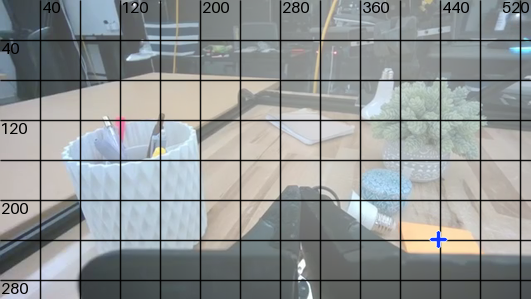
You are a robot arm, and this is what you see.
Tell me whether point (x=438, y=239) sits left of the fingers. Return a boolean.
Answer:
False
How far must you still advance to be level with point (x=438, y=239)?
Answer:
5.8 inches.
